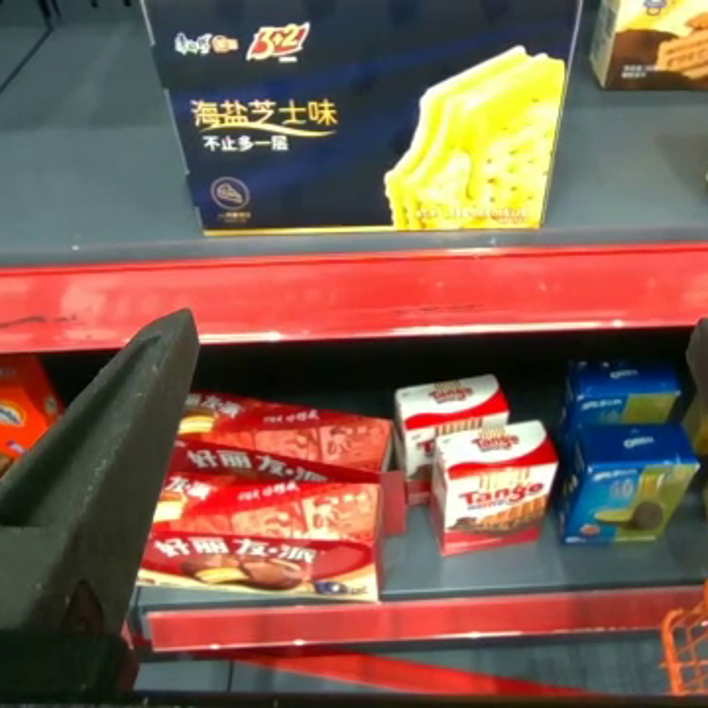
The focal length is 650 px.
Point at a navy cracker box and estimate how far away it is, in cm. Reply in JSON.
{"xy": [366, 109], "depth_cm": 27.0}
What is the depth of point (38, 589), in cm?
6.6
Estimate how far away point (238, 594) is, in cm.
59.4
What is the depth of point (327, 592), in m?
0.574
